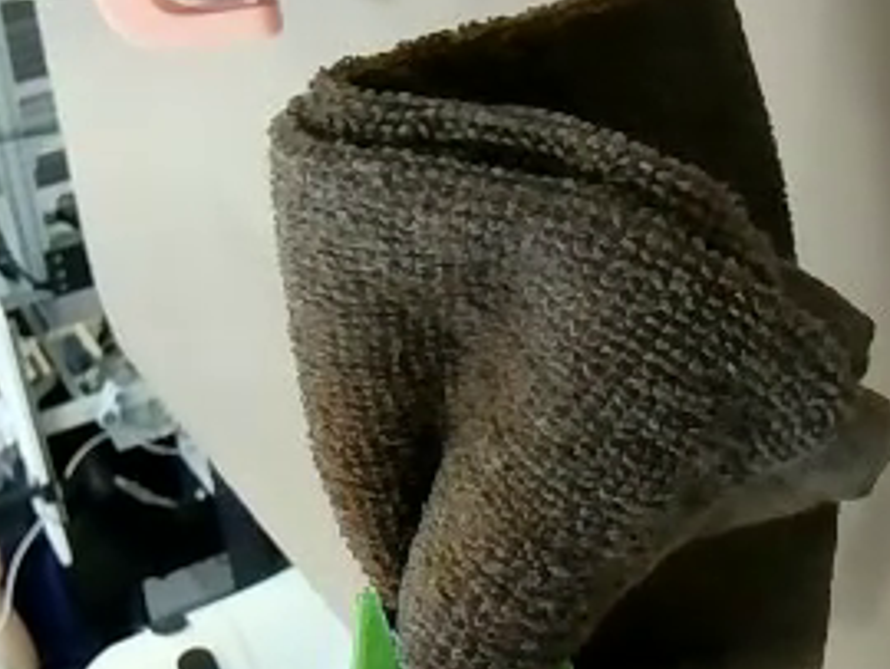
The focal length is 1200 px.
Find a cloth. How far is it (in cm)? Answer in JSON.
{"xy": [594, 416], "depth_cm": 11.2}
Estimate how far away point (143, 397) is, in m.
2.290
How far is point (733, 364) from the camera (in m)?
0.111
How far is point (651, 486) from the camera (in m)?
0.113
